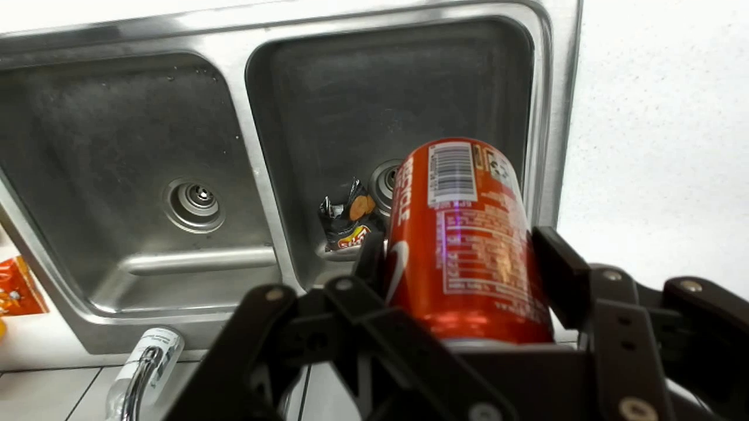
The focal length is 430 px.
the can real width	49 mm.
the can camera depth	136 mm.
